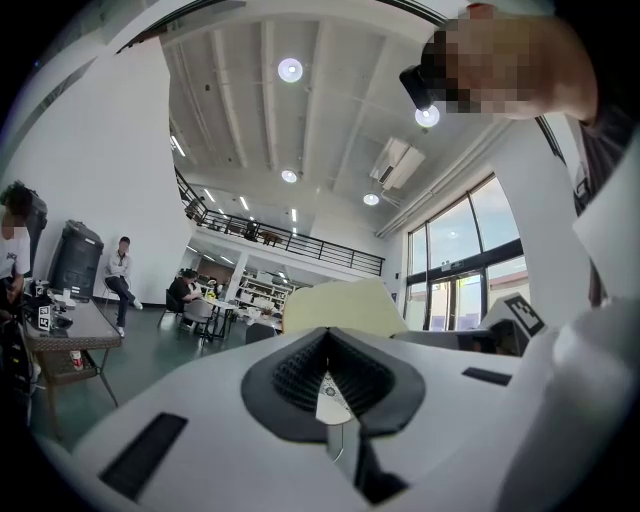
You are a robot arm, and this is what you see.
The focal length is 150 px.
**Question:** What's the camera depth reading for the point at x=194, y=208? [meters] Roughly is fine.
**Answer:** 4.9 m.

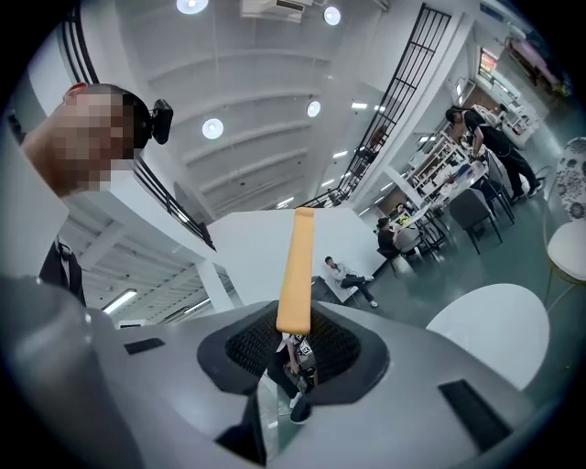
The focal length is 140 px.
**Question:** What's the camera depth reading for the point at x=324, y=169? [meters] Roughly is fine.
**Answer:** 6.9 m.

